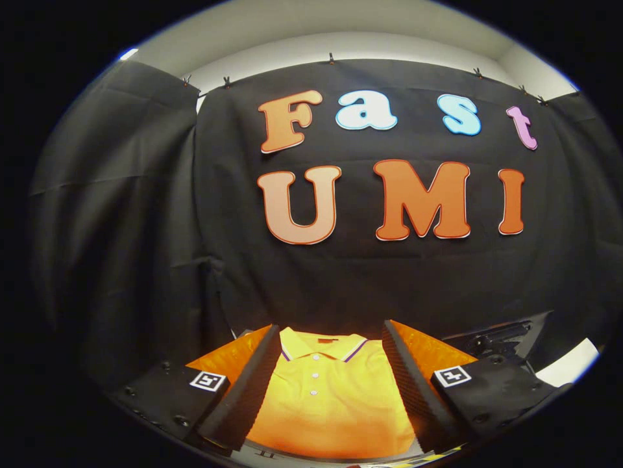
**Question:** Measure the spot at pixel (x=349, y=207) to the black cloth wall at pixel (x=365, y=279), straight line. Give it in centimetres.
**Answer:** 31 centimetres

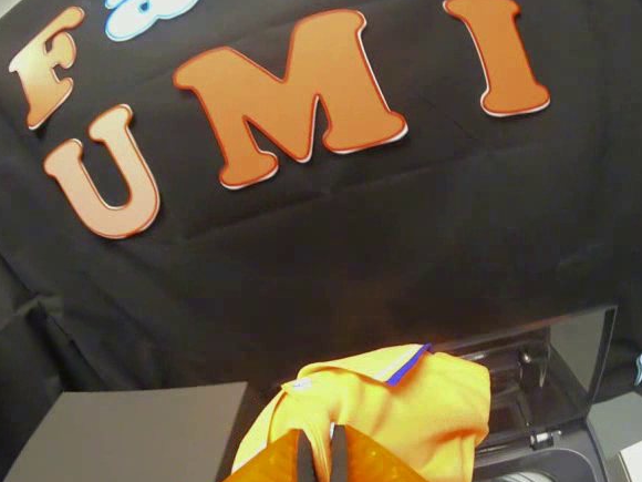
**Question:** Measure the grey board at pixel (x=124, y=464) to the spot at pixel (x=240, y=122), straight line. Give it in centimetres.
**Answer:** 67 centimetres

